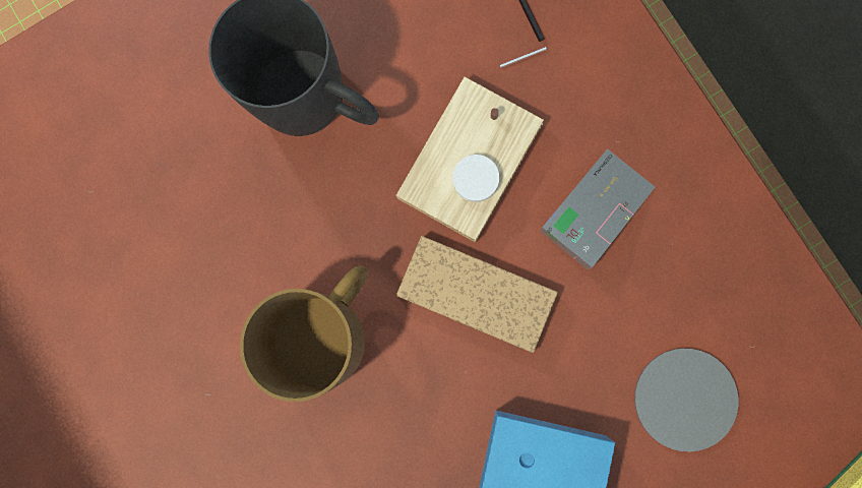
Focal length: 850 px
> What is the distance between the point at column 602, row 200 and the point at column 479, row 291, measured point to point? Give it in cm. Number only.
13.2
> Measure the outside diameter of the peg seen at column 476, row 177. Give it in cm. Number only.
3.9
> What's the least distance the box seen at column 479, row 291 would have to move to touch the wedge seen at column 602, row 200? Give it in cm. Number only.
3.3
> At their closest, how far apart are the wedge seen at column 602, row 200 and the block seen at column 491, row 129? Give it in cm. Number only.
4.4
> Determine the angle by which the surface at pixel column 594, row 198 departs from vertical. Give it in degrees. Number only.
74
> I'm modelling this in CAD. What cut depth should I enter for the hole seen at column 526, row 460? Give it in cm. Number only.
0.5
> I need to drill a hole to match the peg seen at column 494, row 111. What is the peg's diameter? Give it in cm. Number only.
0.7
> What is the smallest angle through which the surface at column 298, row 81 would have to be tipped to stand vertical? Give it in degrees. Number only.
90
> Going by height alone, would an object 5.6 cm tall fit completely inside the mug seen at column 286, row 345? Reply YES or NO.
YES
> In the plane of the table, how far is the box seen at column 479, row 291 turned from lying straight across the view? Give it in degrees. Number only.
23
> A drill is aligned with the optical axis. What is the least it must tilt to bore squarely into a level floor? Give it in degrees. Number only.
6
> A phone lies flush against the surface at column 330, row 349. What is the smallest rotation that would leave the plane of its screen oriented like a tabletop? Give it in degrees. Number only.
0
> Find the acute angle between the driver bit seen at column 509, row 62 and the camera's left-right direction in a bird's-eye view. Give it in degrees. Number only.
22
